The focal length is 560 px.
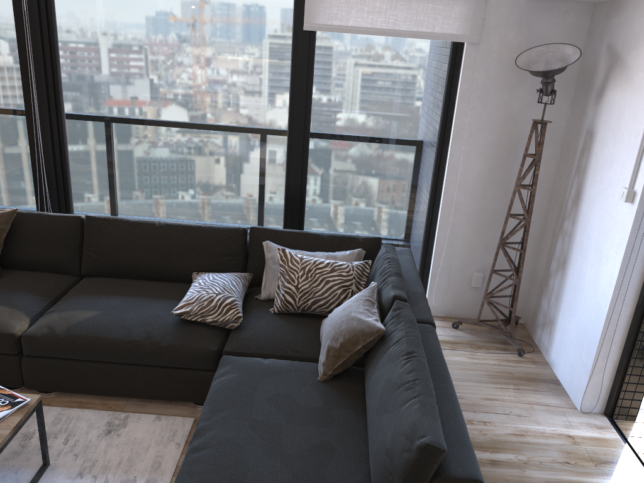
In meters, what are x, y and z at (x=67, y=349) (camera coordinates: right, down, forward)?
(-1.21, 0.48, 2.66)

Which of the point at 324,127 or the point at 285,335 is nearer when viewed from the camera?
the point at 285,335

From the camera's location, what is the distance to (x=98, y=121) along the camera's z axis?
3576 millimetres

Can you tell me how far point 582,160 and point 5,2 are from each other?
138 inches

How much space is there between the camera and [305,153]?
3590 mm

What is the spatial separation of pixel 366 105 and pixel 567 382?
79.2 inches

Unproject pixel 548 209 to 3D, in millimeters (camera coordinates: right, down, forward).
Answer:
(1460, -265, 3601)

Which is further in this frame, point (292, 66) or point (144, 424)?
point (292, 66)

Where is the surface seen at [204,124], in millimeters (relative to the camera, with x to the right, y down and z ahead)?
(-749, -804, 3563)

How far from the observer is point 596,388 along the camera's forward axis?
2918 millimetres

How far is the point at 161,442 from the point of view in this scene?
2.52 m

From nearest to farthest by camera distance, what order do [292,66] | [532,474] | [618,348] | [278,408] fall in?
1. [278,408]
2. [532,474]
3. [618,348]
4. [292,66]

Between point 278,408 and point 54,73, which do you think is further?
point 54,73

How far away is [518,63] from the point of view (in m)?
3.04

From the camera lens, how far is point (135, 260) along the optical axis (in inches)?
127

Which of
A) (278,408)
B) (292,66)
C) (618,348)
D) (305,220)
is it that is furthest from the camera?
(305,220)

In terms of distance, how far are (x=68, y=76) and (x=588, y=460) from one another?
11.9ft

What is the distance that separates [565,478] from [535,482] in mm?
154

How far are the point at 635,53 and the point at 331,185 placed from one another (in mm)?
1834

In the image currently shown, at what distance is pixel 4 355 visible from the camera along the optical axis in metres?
2.70

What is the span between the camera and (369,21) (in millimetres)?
3227

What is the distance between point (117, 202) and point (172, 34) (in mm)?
1165

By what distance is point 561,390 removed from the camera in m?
3.15
